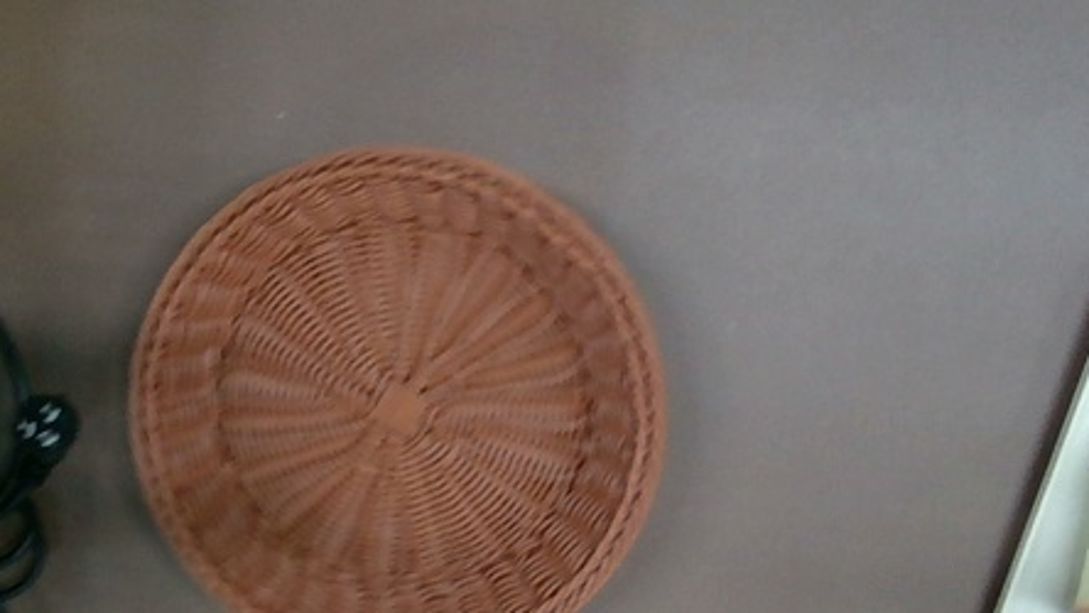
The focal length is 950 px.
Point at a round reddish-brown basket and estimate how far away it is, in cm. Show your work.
Location: (398, 405)
Edge pixels: (131, 411), (663, 411)
Span in pixels = 663 - 131 = 532 px
Actual span ≈ 29.0 cm
Depth = focal length * actual span / span in pixels = 950 * 29.0 / 532 = 51.8 cm
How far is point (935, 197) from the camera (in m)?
0.532
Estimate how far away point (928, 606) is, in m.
0.576
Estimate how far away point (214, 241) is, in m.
0.505
